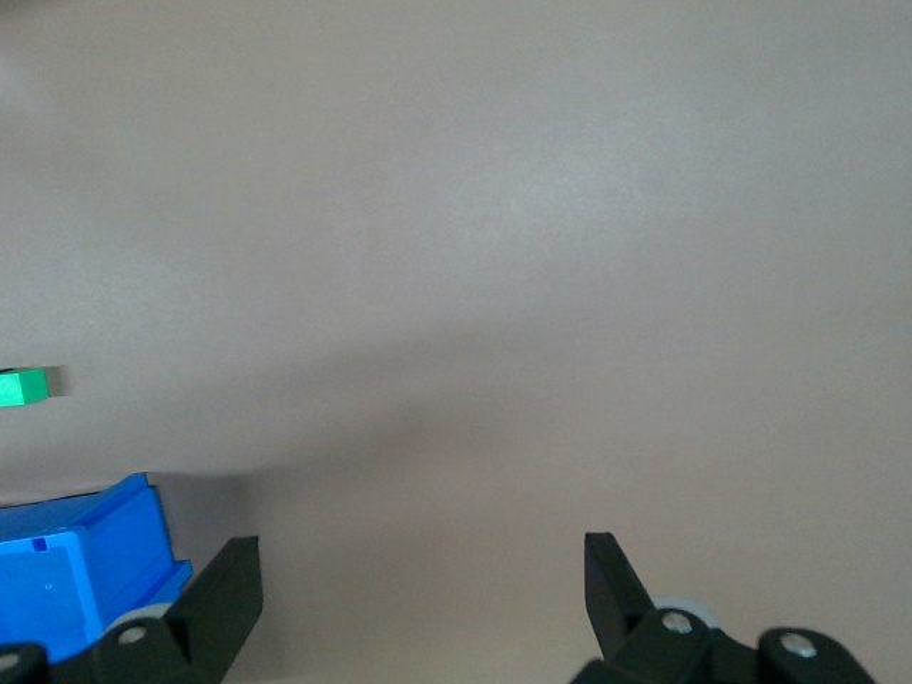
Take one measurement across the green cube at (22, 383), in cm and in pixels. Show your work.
Physical size ≈ 3.7 cm
Endpoints: (22, 370), (24, 404)
Size in pixels = √((24 - 22)² + (404 - 370)²) = 34 px
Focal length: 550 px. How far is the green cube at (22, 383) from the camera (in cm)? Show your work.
Depth = focal length × physical size / size in pixels = 550 × 3.7 / 34 = 59.9 cm
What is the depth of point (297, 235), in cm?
58.7
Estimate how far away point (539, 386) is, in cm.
60.5
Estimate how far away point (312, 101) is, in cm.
56.3
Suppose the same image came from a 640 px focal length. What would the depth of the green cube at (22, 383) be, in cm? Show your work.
Depth = focal length × physical size / size in pixels = 640 × 3.7 / 34 = 69.6 cm
